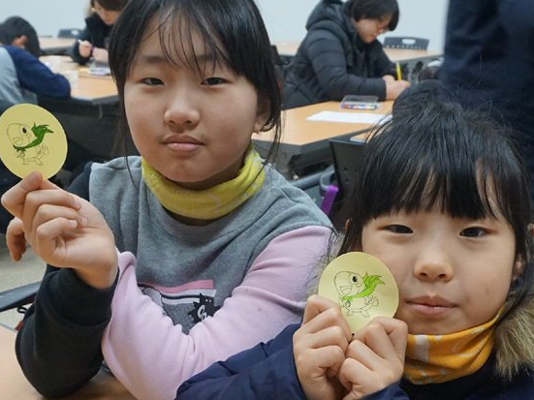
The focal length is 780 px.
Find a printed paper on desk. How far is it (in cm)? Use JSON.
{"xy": [348, 117], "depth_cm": 246.9}
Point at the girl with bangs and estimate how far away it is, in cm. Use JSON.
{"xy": [443, 377], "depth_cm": 70.3}
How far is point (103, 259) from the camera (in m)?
0.77
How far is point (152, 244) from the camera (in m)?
0.93
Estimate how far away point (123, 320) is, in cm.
83.0
